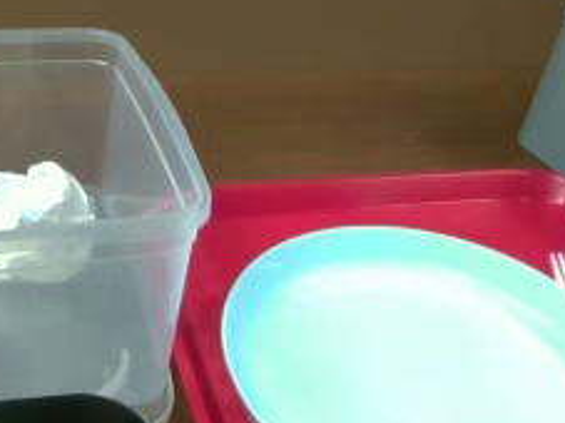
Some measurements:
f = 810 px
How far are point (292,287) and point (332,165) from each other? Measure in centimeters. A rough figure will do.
15 centimeters.
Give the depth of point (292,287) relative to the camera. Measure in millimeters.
402 millimeters.
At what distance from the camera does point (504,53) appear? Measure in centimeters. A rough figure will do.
74 centimeters.
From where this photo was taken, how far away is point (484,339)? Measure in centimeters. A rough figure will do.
40 centimeters.
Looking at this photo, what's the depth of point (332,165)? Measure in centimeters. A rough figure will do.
54 centimeters.
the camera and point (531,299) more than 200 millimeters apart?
Yes.
